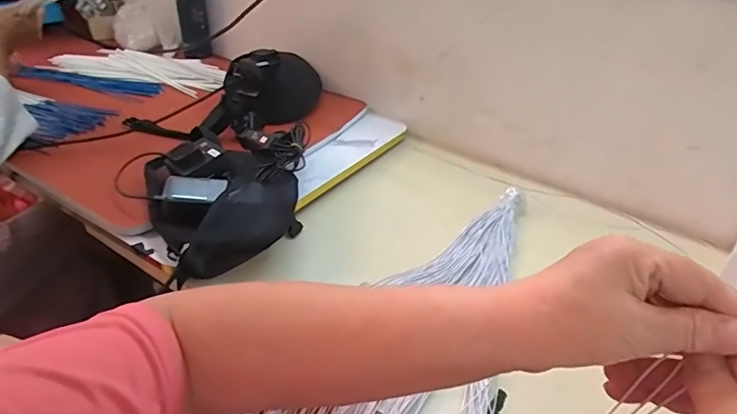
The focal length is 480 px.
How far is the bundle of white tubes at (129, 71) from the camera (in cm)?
116.9
